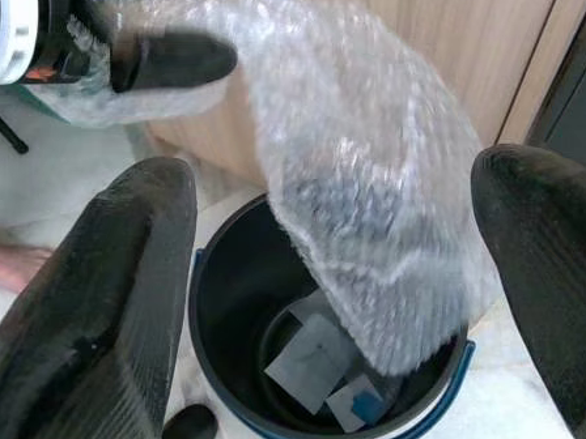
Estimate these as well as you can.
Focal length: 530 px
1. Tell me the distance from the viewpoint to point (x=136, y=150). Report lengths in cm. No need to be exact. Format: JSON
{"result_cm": 107}
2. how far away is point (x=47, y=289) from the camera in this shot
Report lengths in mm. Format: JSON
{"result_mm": 62}
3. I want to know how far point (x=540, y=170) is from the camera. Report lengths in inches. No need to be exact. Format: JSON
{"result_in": 3}
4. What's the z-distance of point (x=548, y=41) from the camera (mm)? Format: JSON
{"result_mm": 363}
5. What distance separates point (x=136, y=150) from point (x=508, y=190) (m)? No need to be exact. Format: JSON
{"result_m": 1.06}
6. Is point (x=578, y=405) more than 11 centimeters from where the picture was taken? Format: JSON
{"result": false}
